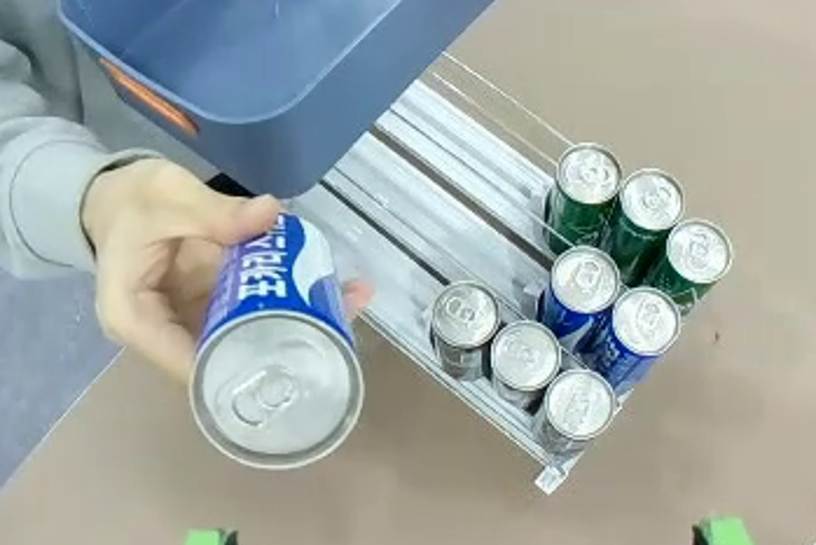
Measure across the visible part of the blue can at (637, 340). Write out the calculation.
Physical size ≈ 4.4 cm
Edges: (610, 316), (655, 357)
Size in the image = √((655 - 610)² + (357 - 316)²) = 61 px
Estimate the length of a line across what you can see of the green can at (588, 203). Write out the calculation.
Physical size ≈ 5.1 cm
Edges: (549, 191), (612, 210)
Size in the image = √((612 - 549)² + (210 - 191)²) = 66 px
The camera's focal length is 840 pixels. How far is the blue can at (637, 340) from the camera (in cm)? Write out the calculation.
Depth = focal length · physical size / size in the image = 840 · 4.4 / 61 = 60.6 cm
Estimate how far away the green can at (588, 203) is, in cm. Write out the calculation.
Depth = focal length · physical size / size in the image = 840 · 5.1 / 66 = 64.9 cm
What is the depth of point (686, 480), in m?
0.705
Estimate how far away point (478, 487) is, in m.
0.702
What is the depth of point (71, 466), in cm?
69.8
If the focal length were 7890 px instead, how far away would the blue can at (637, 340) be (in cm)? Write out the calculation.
Depth = focal length · physical size / size in the image = 7890 · 4.4 / 61 = 569.1 cm
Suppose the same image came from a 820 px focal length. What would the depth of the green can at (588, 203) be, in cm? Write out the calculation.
Depth = focal length · physical size / size in the image = 820 · 5.1 / 66 = 63.4 cm
